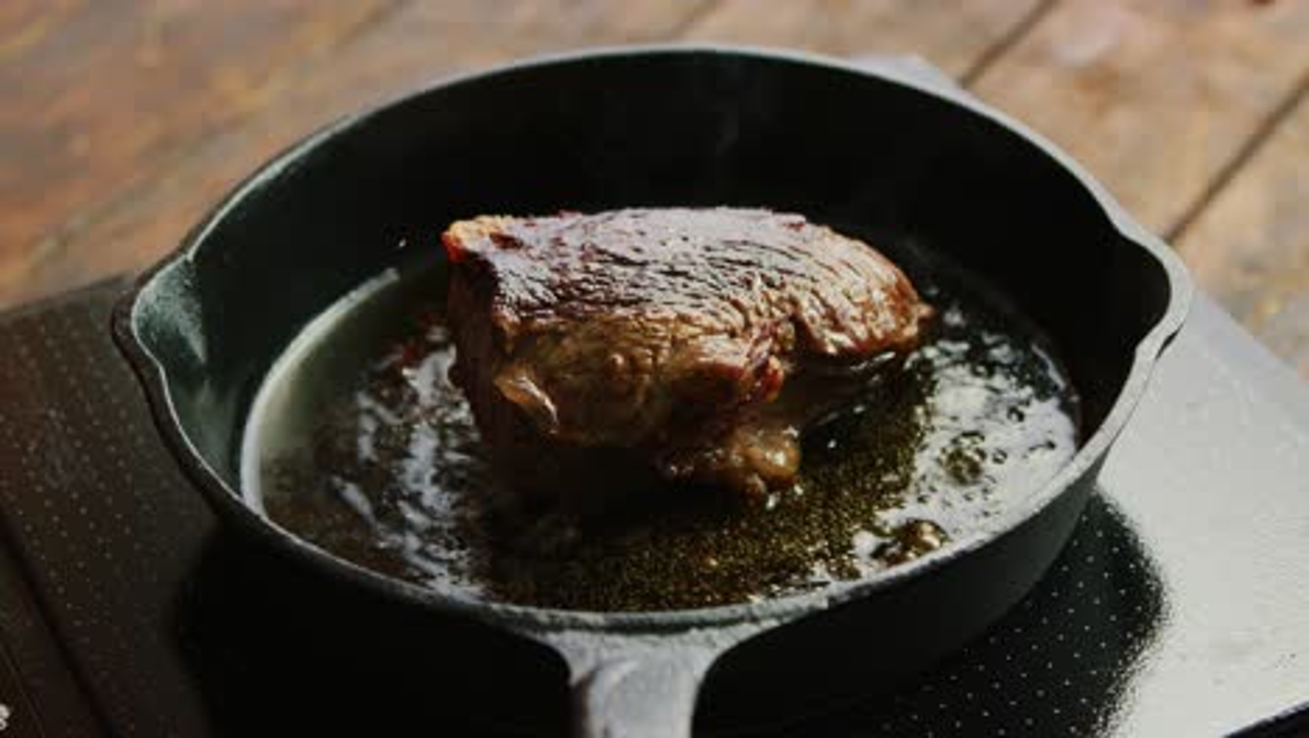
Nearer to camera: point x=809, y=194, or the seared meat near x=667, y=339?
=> the seared meat near x=667, y=339
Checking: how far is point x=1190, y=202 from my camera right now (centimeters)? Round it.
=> approximately 91 cm
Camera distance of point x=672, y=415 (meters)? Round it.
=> approximately 0.69 m
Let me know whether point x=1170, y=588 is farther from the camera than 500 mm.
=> yep
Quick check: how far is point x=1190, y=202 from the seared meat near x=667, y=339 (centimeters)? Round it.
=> approximately 29 cm
